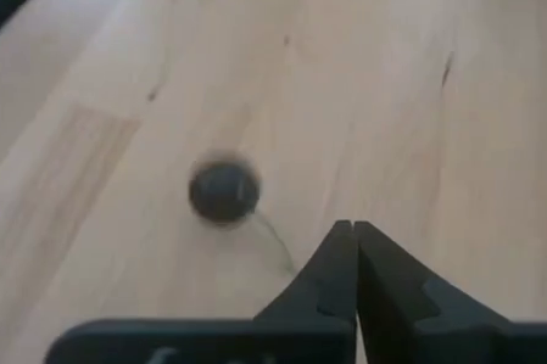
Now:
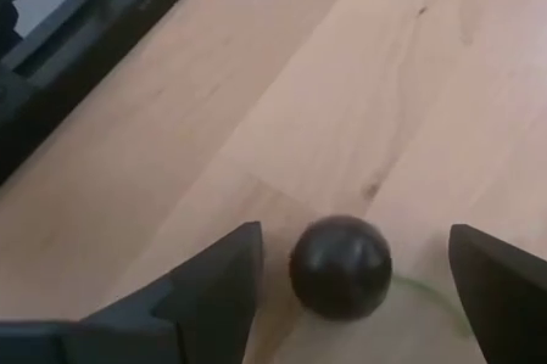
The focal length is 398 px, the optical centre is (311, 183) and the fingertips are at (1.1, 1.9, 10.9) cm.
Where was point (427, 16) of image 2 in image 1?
[177, 1]
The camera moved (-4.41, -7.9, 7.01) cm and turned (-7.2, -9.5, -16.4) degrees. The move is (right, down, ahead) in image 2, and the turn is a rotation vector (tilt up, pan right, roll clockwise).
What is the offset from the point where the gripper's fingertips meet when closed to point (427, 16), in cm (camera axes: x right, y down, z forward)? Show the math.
Match in image 1: (177, 1)
Lens distortion: small
With the camera's turn undone = (177, 1) rotated by (7.2, 9.5, 16.4) degrees = (305, -79)
Disparity in x = 305 − 427 = -122 px
Pixels from centre = 305 − 311 = -6 px
Depth = (focal length × move right − pixels from centre × move ahead) / disparity = (398 × (-4.41) − (-6) × 7.01) / (-122) = (-1755.18 − (-42.06)) / (-122) = -1713.12 / (-122) = 14.0 cm
Right of the camera = (x − centre x) × depth / focal length = (427 − 311) × 14.0 / 398 = 4.1 cm
Down from the camera = (y − centre y) × depth / focal length = (16 − 183) × 14.0 / 398 = -5.9 cm
From the fingertips = (right, down, depth) − fingertips = (4.1, -5.9, 14.0) − (1.1, 1.9, 10.9) = (3.0, -7.8, 3.1) cm
Between the fingers? no
